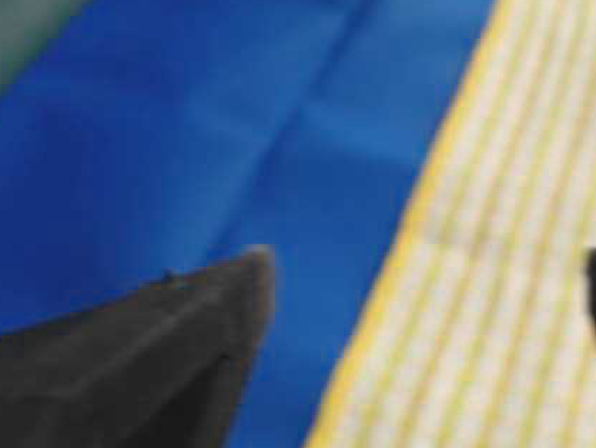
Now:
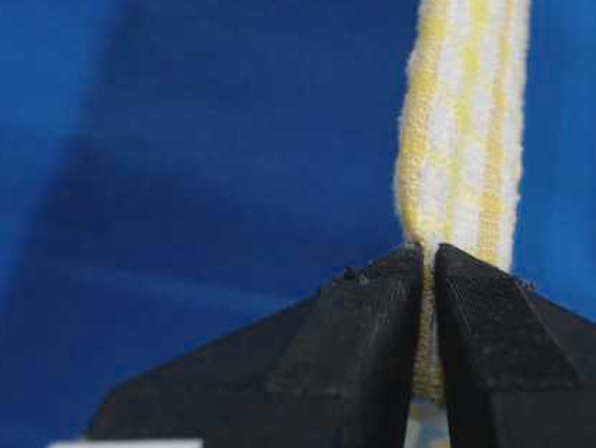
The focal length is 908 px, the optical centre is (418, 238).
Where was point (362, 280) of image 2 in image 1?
on the gripper
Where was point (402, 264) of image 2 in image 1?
on the gripper
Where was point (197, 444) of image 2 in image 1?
on the gripper
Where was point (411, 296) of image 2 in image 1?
on the gripper
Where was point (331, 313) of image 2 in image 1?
on the gripper
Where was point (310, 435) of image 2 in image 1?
on the gripper
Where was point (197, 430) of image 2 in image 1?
on the gripper
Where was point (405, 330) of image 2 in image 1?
on the gripper
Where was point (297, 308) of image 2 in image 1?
on the gripper
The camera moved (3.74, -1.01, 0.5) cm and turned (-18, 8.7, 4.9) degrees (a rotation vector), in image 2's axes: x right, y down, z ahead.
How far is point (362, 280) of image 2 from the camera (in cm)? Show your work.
In image 1: it moves with the camera, so can't triangulate
Depth by eye ≈ 13.9 cm
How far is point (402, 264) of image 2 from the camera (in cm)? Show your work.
In image 1: it moves with the camera, so can't triangulate
Depth by eye ≈ 14.7 cm
